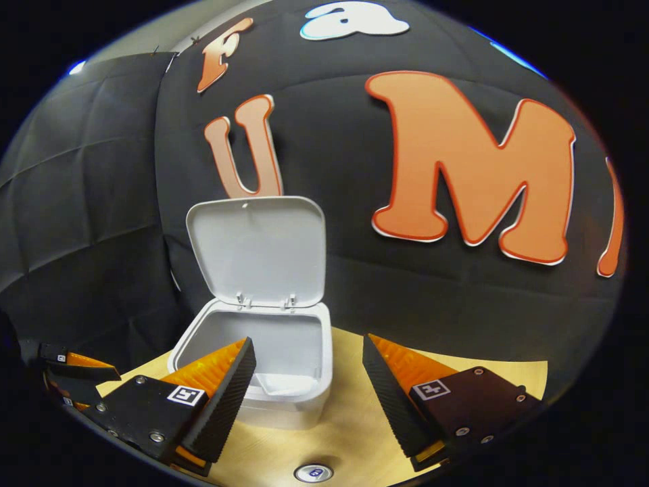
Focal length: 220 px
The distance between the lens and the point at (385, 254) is 486 millimeters.
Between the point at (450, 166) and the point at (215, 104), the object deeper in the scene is the point at (215, 104).
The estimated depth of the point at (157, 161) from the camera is 678 millimeters.
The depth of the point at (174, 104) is 514 millimeters.
